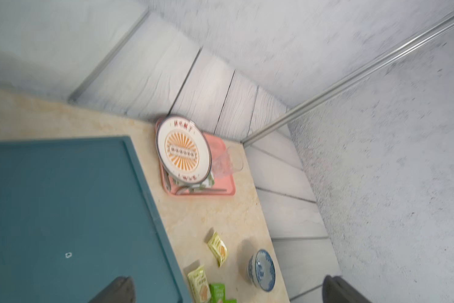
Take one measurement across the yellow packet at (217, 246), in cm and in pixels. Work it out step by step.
Actual size ~ 7.7 cm
Edge pixels: (212, 236), (224, 261)
Size in pixels = sqrt((224 - 212)**2 + (261 - 236)**2) = 28 px
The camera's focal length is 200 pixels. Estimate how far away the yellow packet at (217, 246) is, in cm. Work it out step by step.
Distance = focal length * actual size / size in pixels = 200 * 7.7 / 28 = 55.0 cm
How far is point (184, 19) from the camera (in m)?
0.392
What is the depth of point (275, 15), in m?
0.450
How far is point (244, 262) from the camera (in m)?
0.674
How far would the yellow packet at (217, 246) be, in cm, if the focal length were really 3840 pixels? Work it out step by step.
Distance = focal length * actual size / size in pixels = 3840 * 7.7 / 28 = 1056.0 cm
